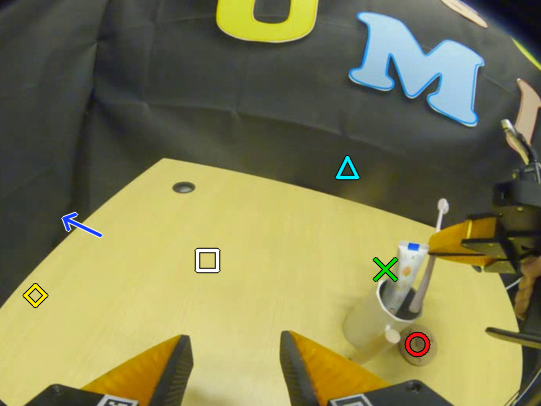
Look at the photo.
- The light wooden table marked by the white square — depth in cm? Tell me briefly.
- Maybe 41.3 centimetres.
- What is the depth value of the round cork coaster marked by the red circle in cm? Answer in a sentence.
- The depth is 32.2 centimetres.
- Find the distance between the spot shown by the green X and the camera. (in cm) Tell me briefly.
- 49.4 centimetres from the camera.
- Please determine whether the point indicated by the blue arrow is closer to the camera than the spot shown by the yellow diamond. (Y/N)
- N
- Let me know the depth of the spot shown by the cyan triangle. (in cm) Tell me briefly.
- 65.4 centimetres, roughly.
